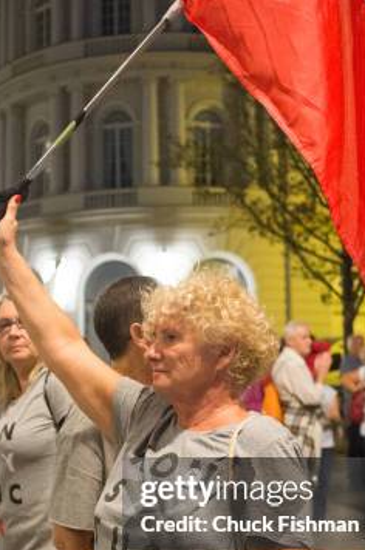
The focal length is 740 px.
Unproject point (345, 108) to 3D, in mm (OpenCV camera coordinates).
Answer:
(503, -508, 2334)

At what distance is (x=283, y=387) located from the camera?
581 cm

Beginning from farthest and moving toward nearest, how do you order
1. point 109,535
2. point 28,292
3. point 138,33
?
point 138,33 → point 28,292 → point 109,535

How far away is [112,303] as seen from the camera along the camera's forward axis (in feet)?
7.34

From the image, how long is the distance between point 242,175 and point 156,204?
4264mm

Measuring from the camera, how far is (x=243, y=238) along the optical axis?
69.0 feet

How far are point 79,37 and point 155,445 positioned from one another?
17.6 m

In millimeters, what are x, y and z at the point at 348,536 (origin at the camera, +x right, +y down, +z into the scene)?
(288, 453, 1243)

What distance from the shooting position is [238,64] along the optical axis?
248cm

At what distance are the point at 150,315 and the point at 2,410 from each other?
4.48 feet

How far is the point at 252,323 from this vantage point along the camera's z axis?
1627mm

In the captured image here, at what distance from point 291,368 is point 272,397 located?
287 millimetres

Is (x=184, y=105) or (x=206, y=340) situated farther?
(x=184, y=105)

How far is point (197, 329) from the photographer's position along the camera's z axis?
5.15 feet

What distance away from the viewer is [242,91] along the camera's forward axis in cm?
1648

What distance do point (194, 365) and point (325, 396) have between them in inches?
242

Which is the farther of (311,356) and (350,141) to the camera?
(311,356)

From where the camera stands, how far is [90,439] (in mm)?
1975

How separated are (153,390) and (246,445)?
31 centimetres

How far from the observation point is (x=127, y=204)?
20.8 m

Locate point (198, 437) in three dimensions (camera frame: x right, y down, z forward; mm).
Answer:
(33, 332, 1489)

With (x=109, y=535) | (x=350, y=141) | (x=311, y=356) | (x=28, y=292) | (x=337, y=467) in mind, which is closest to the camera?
(x=337, y=467)
